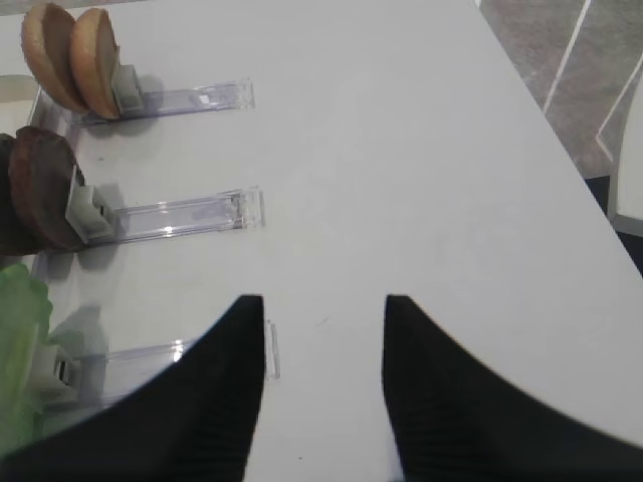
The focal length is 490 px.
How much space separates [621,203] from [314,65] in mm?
334

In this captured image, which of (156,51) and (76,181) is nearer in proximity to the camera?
(76,181)

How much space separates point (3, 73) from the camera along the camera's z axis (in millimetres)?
486

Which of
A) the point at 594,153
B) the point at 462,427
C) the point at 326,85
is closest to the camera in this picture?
the point at 462,427

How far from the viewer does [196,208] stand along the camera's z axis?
1.251 ft

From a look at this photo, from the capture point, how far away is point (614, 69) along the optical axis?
67.62 inches

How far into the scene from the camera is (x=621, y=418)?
0.965 ft

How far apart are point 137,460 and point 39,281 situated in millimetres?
277

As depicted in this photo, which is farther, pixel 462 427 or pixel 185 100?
pixel 185 100

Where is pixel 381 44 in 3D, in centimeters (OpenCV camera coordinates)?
(6.0, -19.0, 51.6)

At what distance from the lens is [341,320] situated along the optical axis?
325 millimetres

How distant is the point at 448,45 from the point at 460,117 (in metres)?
0.112

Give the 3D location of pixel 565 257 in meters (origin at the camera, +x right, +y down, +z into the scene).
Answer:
(0.176, 0.023, 0.361)

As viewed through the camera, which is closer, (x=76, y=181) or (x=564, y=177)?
(x=76, y=181)

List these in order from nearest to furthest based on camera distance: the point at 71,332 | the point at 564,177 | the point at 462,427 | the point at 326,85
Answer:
the point at 462,427, the point at 71,332, the point at 564,177, the point at 326,85

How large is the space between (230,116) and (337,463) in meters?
0.304

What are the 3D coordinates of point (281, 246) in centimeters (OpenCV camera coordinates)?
(-3.1, 1.5, 36.0)

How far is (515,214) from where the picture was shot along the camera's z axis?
1.257ft

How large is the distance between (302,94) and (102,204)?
0.692 feet

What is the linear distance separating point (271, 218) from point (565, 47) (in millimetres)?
1765

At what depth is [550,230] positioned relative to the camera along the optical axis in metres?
0.375

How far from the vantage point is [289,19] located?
543mm

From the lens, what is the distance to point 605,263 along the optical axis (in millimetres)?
359
